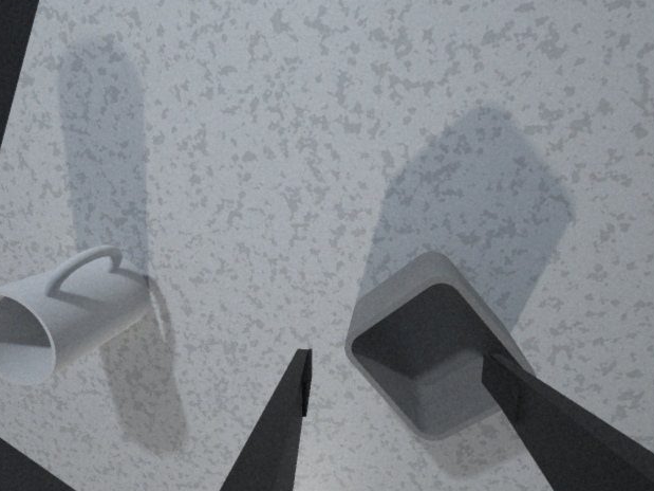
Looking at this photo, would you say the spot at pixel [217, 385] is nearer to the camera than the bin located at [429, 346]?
no
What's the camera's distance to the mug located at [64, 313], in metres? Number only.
0.261
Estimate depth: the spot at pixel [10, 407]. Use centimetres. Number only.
43.4
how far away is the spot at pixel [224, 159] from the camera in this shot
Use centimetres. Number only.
29.3
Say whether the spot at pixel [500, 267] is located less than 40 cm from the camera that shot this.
yes
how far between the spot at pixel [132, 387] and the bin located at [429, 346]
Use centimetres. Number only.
33.5
